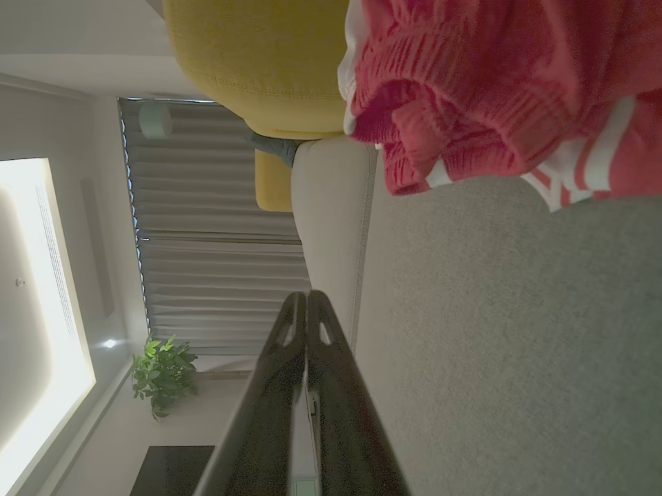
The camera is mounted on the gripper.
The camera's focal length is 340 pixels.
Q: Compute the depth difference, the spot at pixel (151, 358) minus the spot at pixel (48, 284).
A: approx. 0.71 m
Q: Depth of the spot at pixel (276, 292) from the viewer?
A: approx. 4.16 m
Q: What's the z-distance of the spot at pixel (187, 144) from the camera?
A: approx. 3.61 m
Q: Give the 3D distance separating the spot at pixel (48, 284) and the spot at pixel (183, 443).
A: approx. 1.86 m
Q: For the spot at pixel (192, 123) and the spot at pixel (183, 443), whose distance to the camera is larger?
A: the spot at pixel (192, 123)
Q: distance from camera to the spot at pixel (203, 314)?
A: approx. 4.16 m
